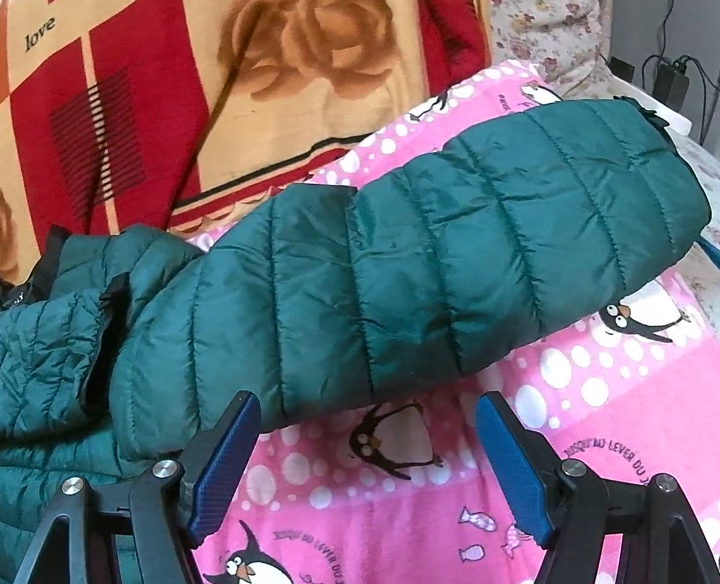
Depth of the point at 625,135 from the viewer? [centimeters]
16.3
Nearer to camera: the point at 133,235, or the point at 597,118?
point at 597,118
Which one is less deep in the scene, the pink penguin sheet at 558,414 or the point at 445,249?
pink penguin sheet
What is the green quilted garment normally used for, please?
Keeping the wearer warm
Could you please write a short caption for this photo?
A green quilted jacket lies on a pink penguin-print sheet in front of two gripper jaws.
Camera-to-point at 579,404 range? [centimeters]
14.3
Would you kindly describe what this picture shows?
A green quilted garment with a sleeve stretched out rests on a pink sheet printed with penguins, with a red and tan rose-patterned blanket behind it and dark gripper jaws with blue pads in the foreground.
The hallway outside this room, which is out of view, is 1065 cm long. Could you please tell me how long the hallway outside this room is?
1065 cm
